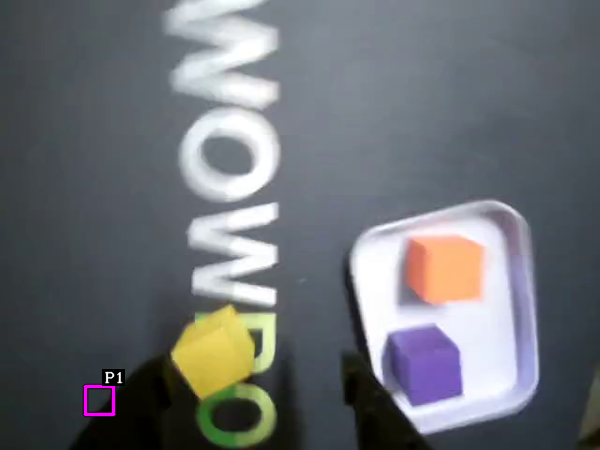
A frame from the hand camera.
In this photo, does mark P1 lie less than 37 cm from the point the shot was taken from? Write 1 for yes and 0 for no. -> 1
